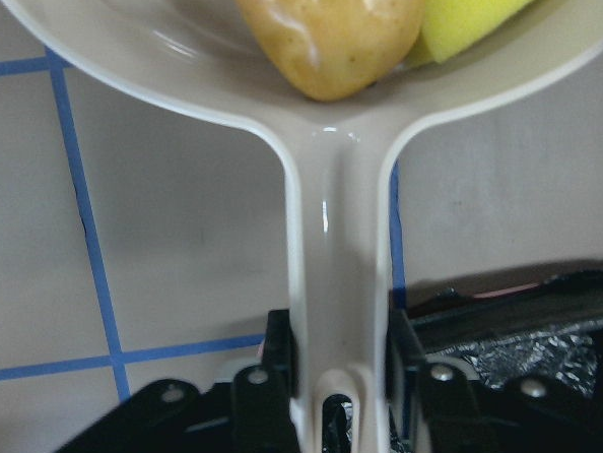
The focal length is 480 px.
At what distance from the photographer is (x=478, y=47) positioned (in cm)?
17.8

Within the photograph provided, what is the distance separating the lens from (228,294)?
377mm

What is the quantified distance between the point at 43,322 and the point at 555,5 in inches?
15.40

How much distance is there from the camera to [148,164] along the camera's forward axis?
0.355 meters

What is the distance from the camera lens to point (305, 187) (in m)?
0.148

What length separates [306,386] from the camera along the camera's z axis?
0.478 ft

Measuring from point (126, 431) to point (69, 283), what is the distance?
1.029ft

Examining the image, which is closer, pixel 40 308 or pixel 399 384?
pixel 399 384

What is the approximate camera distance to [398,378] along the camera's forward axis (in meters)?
0.131

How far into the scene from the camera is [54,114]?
0.346m

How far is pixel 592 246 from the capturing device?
1.260 ft

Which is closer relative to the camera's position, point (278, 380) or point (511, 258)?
point (278, 380)

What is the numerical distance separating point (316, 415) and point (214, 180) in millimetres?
242

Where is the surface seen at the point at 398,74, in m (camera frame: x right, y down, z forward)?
(0.037, -0.059, 0.183)

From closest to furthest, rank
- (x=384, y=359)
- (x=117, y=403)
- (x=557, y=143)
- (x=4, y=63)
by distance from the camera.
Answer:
(x=384, y=359)
(x=4, y=63)
(x=557, y=143)
(x=117, y=403)

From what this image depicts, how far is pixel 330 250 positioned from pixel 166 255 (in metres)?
0.245

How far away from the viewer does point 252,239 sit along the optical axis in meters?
0.369

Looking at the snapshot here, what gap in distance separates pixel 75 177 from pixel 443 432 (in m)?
0.340

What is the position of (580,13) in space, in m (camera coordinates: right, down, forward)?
(0.090, -0.068, 0.151)

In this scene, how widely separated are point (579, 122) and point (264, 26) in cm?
30.8

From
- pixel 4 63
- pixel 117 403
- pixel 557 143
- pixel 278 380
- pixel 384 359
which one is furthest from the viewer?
pixel 117 403

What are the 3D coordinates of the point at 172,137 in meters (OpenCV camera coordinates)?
(-0.096, -0.066, 0.352)

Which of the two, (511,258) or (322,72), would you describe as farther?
(511,258)
